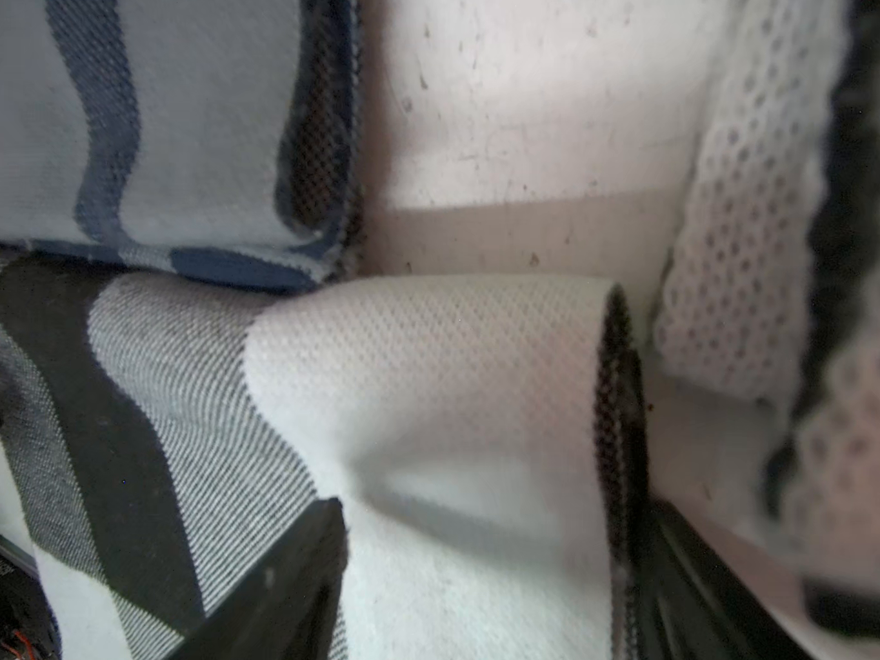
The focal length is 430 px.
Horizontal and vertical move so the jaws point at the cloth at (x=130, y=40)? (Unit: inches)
Left 3.4 inches, then up 3.5 inches.

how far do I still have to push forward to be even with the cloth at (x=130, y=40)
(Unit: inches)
2.0 inches.

